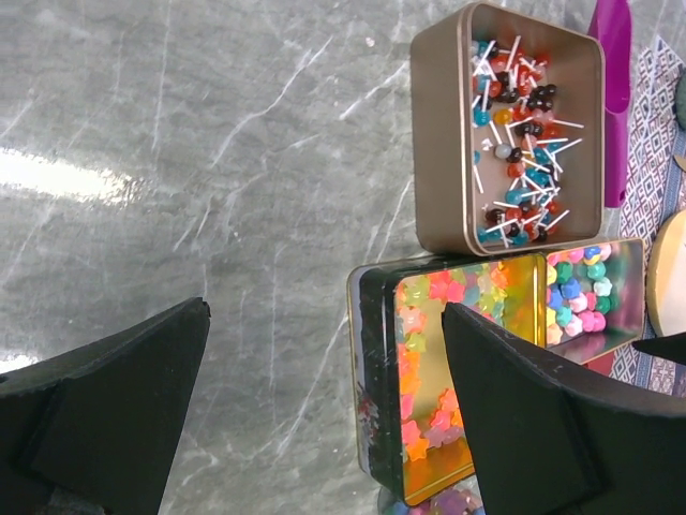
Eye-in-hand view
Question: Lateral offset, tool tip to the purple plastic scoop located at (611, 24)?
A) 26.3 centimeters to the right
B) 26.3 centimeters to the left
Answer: A

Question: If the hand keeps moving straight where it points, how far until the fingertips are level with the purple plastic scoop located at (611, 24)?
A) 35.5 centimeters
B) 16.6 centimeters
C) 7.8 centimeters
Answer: A

